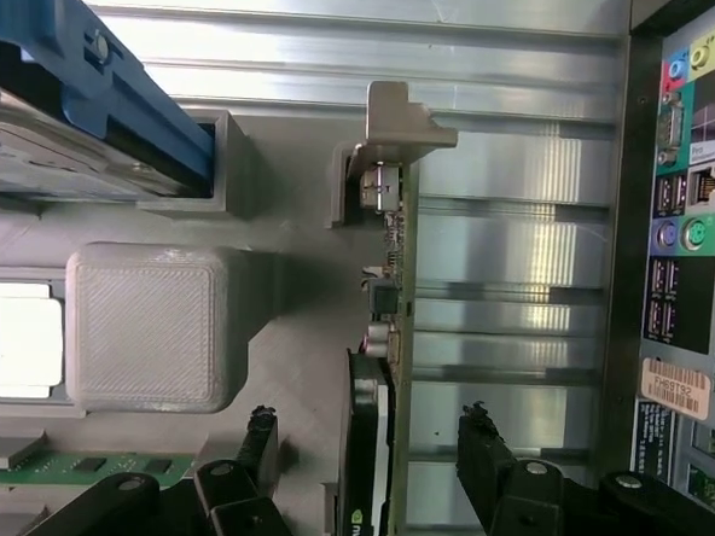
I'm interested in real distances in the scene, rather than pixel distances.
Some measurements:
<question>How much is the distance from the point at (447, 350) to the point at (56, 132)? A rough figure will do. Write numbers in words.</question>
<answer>seven inches</answer>
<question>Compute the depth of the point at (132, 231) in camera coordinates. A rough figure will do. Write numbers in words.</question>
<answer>eight inches</answer>
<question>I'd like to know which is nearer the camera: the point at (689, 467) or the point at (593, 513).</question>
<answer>the point at (593, 513)</answer>
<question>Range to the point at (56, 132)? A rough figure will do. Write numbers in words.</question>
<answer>four inches</answer>
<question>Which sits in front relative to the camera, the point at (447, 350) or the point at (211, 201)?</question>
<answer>the point at (211, 201)</answer>
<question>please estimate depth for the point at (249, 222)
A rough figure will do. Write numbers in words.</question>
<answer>nine inches</answer>
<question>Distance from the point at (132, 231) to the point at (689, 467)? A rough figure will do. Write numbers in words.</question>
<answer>eleven inches</answer>
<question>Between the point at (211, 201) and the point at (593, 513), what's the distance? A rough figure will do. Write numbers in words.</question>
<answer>six inches</answer>
